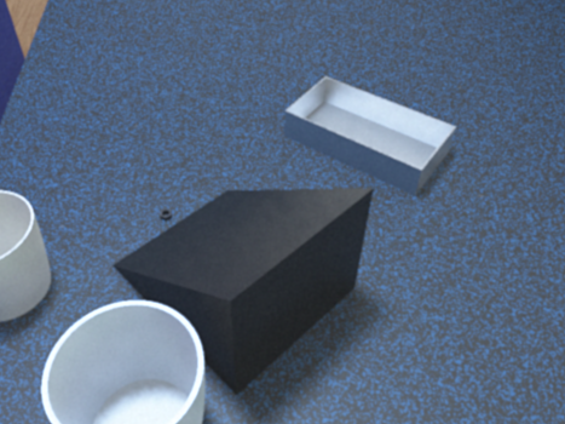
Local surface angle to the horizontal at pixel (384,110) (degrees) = 90
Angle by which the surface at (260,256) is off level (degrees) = 36
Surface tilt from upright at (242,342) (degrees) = 0
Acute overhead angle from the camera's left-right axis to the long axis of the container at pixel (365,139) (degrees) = 35
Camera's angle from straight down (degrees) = 43
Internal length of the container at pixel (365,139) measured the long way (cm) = 14
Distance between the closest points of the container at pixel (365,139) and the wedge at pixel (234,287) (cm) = 10
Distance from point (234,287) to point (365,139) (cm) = 30
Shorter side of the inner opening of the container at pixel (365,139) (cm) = 7
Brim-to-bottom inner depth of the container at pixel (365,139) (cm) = 3
